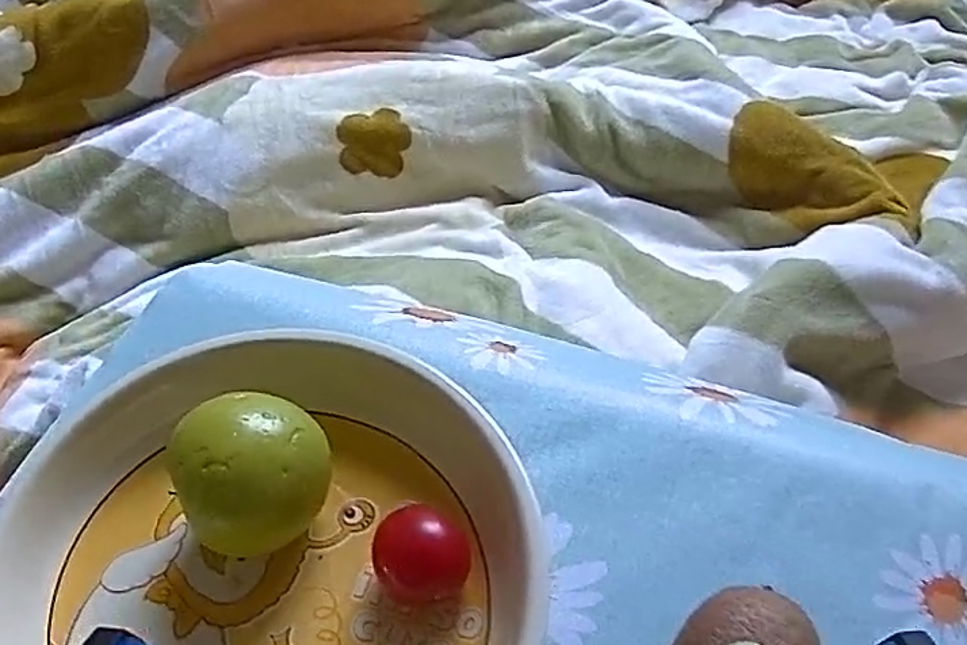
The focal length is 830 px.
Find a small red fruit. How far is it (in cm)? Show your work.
Location: (424, 557)
Endpoints: (371, 554), (471, 554)
Apparent span = 471 - 371 = 100 px
Physical span: about 3.1 cm
Depth = focal length * physical span / apparent span = 830 * 3.1 / 100 = 25.7 cm
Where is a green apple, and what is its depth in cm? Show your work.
Location: (244, 460)
Endpoints: (215, 397), (288, 542)
Apparent span = sqrt((288 - 215)^2 + (542 - 397)^2) = 162 px
Physical span: about 5.2 cm
Depth = focal length * physical span / apparent span = 830 * 5.2 / 162 = 26.6 cm
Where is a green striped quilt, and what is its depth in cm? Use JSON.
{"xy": [657, 117], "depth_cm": 65.5}
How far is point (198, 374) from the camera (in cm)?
30.3
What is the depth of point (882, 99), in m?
0.730
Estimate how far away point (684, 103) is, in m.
0.655
